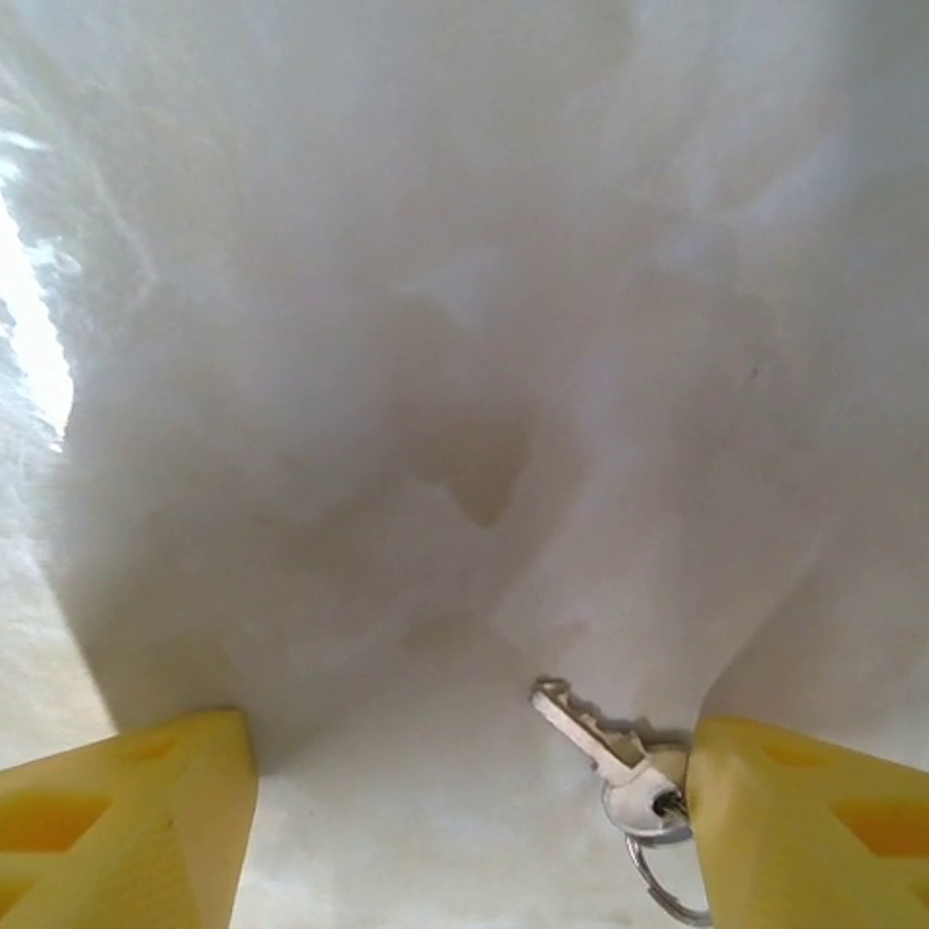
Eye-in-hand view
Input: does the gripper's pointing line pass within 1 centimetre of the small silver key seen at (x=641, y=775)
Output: No.
